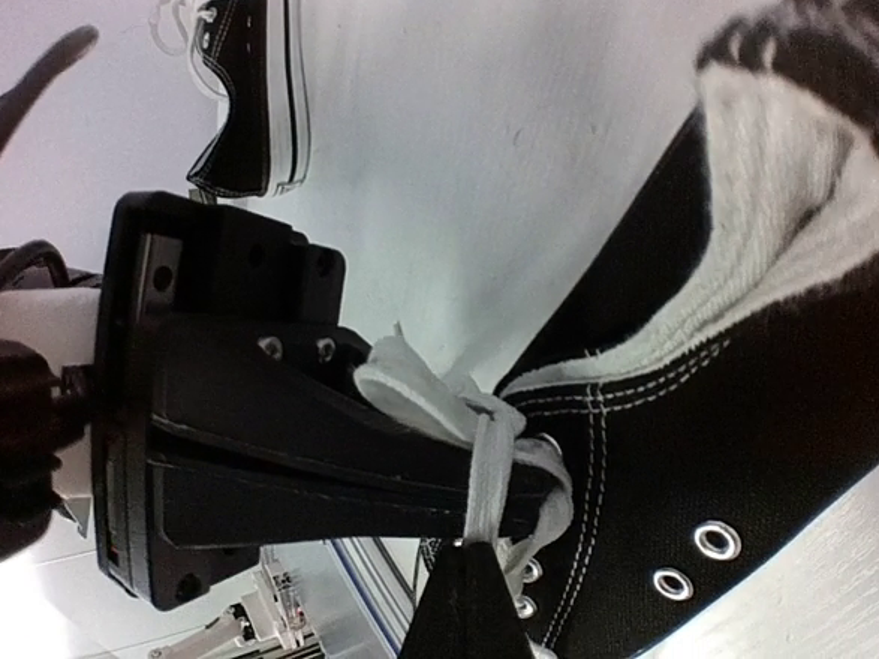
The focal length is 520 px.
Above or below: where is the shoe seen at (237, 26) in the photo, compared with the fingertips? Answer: above
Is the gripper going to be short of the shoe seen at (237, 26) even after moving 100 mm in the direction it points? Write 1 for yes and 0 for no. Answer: 1
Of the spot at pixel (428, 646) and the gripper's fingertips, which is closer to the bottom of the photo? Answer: the spot at pixel (428, 646)
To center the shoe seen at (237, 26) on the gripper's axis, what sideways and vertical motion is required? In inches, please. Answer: left 5.5 in; up 4.7 in
